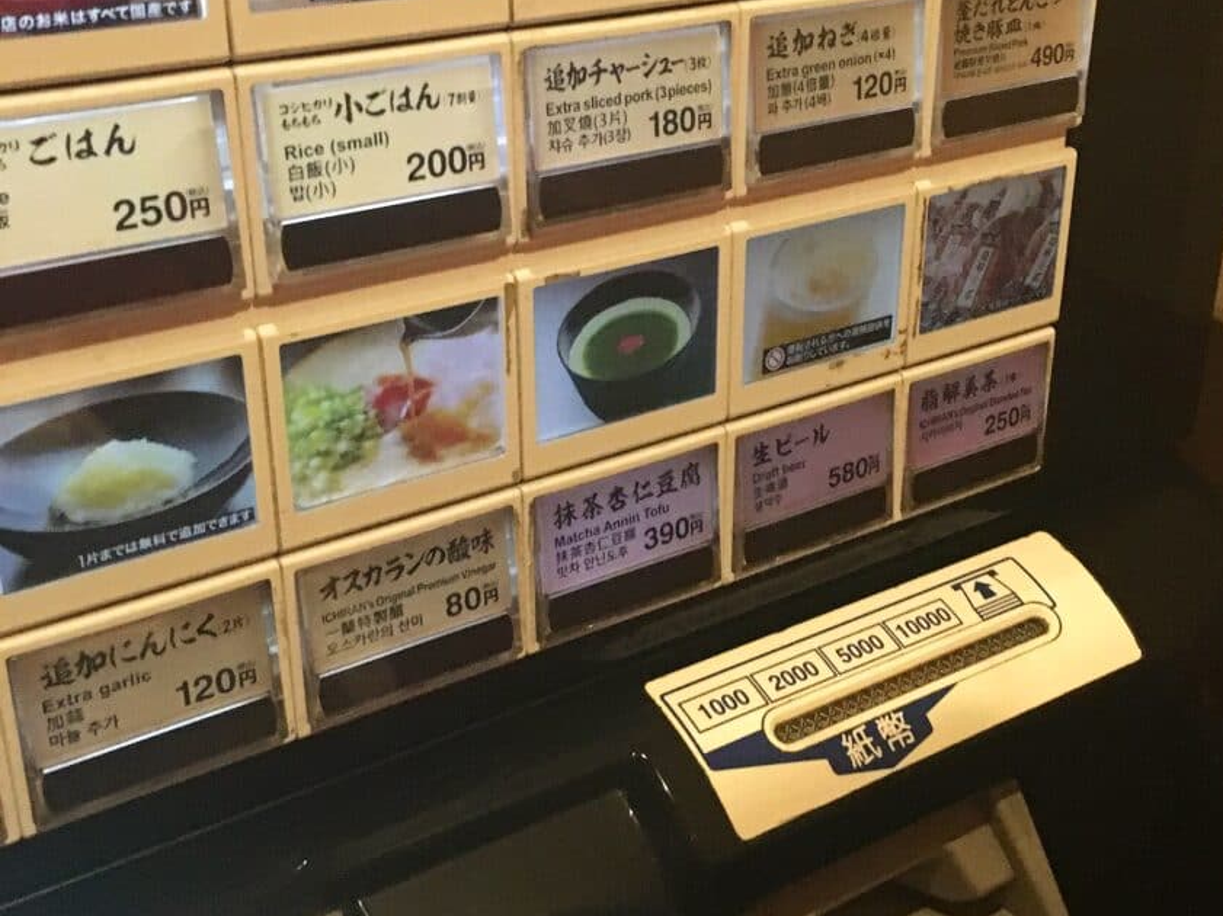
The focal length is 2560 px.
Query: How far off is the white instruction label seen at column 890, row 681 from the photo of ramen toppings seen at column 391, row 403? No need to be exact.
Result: approx. 167 millimeters
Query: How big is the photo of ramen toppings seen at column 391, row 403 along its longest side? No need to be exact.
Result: approx. 56 millimeters
